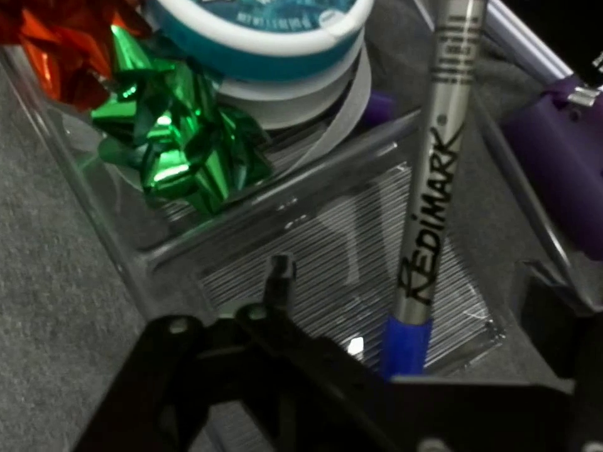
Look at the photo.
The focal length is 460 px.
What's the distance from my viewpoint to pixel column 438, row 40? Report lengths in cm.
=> 14.2
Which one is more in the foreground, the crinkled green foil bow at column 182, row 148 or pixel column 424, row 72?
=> crinkled green foil bow at column 182, row 148
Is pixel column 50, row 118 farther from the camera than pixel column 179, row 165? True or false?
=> true
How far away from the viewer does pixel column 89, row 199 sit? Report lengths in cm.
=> 19.4
